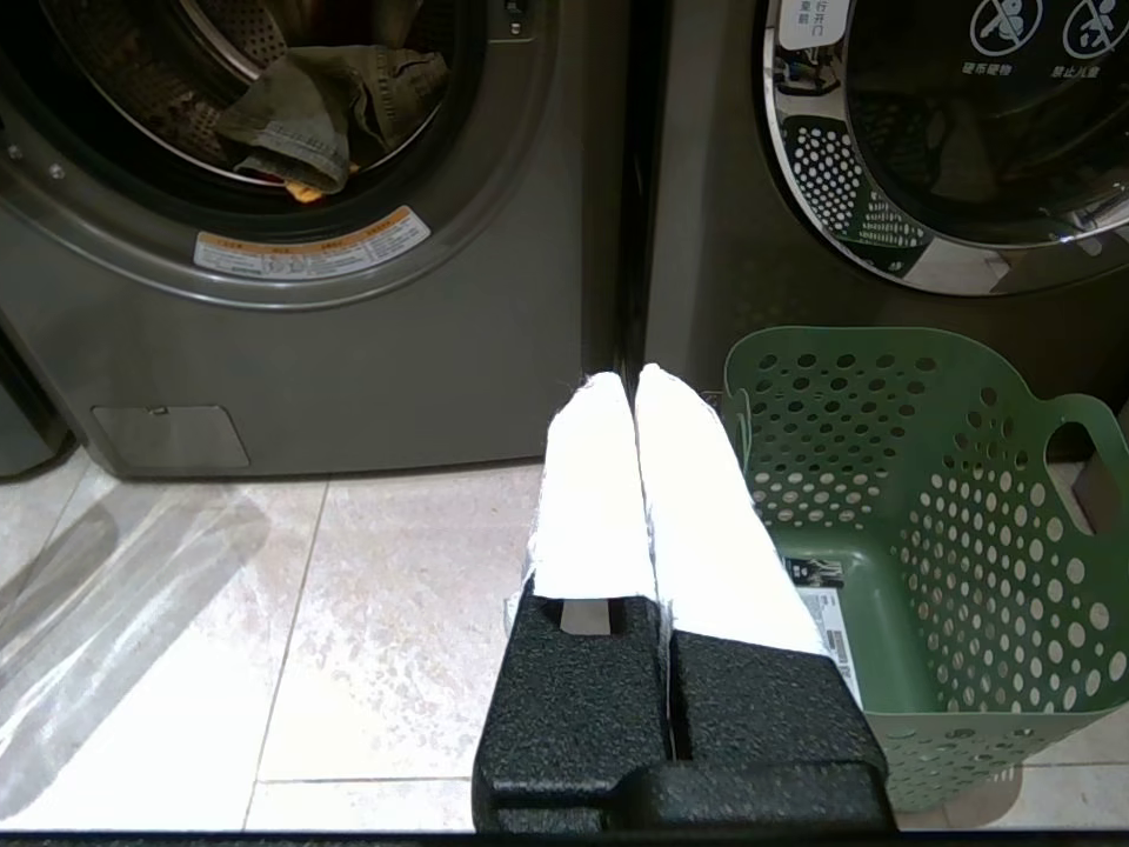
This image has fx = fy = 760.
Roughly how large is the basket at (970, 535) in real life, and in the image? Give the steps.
Physical size ≈ 37.7 cm
Opposite edges: (871, 328), (1066, 734)
Size in the image = sqrt((1066 - 871)^2 + (734 - 328)^2) = 450 px
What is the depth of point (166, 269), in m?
0.770
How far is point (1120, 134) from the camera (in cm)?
66.0
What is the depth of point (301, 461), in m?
0.976
